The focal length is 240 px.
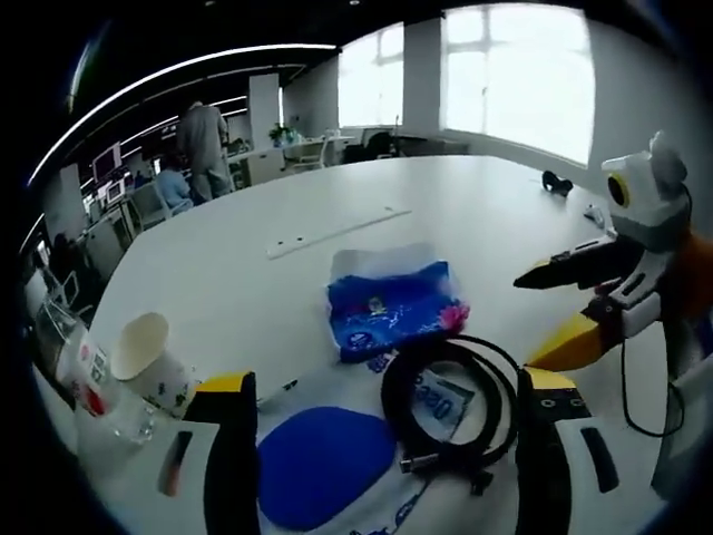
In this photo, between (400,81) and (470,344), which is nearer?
(470,344)

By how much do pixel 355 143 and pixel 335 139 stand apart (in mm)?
312

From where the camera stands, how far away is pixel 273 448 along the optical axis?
116mm

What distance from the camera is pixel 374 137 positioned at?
7.348ft

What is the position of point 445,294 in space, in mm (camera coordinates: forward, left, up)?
(230, -65, -20)

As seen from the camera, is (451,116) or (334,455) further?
(451,116)

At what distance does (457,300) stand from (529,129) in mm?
2404

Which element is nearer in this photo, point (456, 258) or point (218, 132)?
point (456, 258)

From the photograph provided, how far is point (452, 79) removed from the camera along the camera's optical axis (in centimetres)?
191.7

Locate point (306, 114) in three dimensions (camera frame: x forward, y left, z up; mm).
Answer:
(4337, 1682, 3705)

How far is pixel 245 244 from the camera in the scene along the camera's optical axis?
1.223ft

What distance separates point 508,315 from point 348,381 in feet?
0.600

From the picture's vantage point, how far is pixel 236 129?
4.052 meters

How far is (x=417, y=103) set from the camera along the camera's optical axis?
94.42 inches

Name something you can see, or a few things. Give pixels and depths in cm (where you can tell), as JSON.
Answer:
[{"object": "cable coil", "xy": [448, 400]}, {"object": "blue pack", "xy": [392, 304], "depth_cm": 22.4}]

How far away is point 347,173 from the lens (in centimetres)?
78.5

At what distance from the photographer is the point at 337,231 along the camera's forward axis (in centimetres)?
39.9

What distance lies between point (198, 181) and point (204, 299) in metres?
2.306
